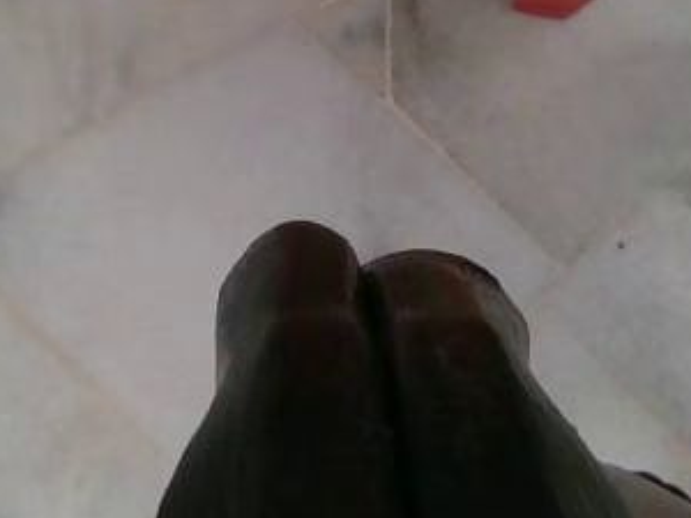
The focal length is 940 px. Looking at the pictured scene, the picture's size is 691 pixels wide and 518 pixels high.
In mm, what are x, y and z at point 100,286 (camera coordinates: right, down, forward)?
(-172, 19, 648)

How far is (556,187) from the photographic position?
65.1 centimetres

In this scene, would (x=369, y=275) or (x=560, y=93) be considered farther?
(x=560, y=93)

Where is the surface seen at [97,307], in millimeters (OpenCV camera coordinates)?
(-173, 34, 647)

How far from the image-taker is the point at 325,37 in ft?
2.151

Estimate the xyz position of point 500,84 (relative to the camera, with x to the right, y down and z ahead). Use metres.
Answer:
(0.106, -0.121, 0.655)

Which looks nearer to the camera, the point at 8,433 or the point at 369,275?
the point at 369,275

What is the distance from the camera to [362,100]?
654mm

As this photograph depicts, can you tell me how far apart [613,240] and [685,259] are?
4.9 centimetres

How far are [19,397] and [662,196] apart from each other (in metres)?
0.463

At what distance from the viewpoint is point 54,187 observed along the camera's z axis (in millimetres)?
651

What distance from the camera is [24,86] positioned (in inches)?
25.80

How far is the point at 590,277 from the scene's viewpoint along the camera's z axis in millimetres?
649

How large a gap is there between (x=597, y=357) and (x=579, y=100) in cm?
17.6

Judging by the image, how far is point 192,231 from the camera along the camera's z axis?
0.649m

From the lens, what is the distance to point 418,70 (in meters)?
0.655

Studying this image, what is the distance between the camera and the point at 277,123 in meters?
0.653

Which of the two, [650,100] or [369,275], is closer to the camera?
[369,275]

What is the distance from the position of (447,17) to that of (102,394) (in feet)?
1.166

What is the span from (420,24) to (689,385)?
306 millimetres

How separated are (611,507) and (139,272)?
1.979ft
